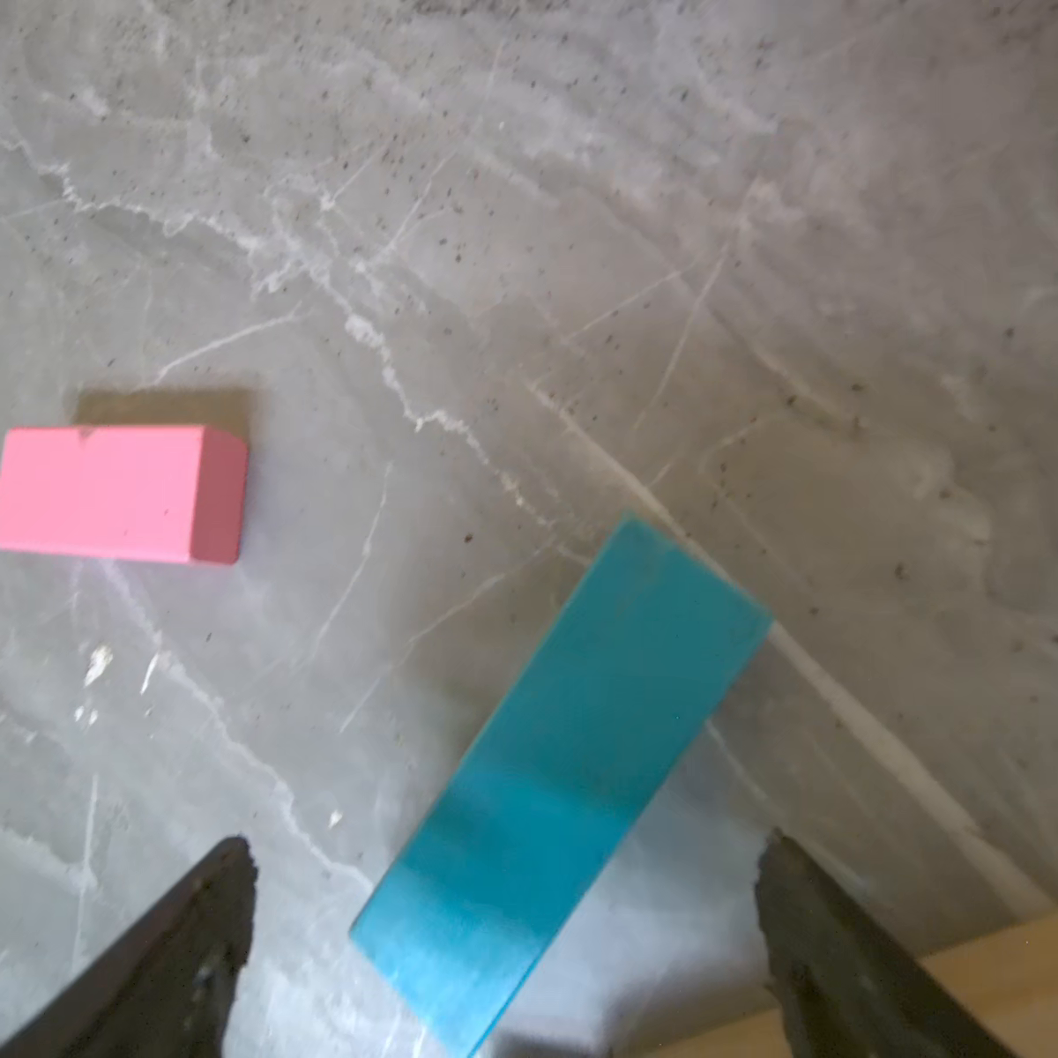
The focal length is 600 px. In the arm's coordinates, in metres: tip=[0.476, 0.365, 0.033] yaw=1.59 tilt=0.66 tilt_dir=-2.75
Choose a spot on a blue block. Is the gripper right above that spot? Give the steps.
Blue block: at (562, 779)
Spot straight below the gripper: (505, 860)
Gap right in the image ≈ 0.009 m
Gap up in the image ≈ 0.013 m
Image right, in the arm's axes = (cos(yaw), sin(yaw)) = (cos(1.59), sin(1.59)) = (-0.019, 1.000)
Image up, in the arm's axes = (-sin(yaw), cos(yaw)) = (-1.000, -0.019)
Move = gap right × image right + gap up × image up = 0.009 × (-0.019, 1.000) + 0.013 × (-1.000, -0.019) = (-0.013, 0.009) m
Goal = tip + move = (0.476, 0.365) + (-0.013, 0.009) = (0.463, 0.374) m
Length of the move = √((-0.013)² + 0.009²) = 0.016 m
Lined up (within 0.02 m)? 0.016 < 0.02, so yes
